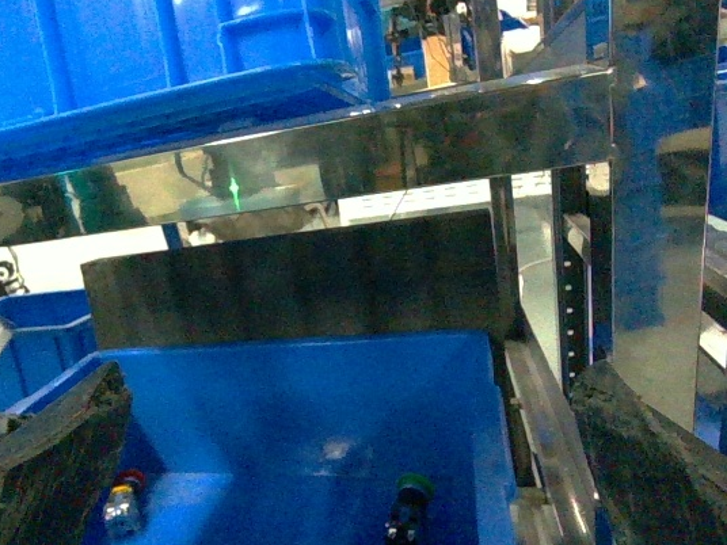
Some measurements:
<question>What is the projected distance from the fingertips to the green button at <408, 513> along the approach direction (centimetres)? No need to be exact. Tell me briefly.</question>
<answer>I'd say 23 cm.</answer>
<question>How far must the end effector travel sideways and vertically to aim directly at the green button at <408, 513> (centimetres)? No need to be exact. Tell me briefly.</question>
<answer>8 cm to the right and 37 cm down should do it.</answer>
